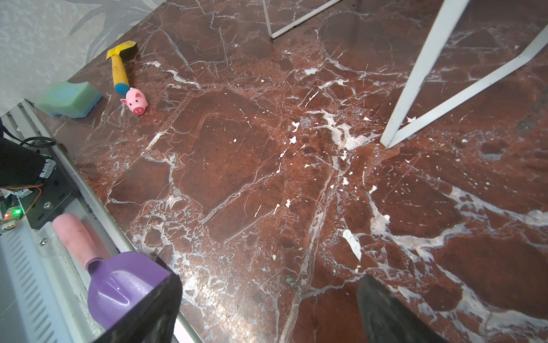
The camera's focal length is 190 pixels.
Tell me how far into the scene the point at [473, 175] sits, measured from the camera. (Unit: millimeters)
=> 191 millimeters
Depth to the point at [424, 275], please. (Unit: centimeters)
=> 16.5 centimeters
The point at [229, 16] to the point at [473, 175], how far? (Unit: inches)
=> 20.2 inches
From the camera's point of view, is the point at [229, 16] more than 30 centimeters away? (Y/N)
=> Y
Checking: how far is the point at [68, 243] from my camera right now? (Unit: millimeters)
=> 227 millimeters
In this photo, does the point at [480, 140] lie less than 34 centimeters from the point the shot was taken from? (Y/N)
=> Y
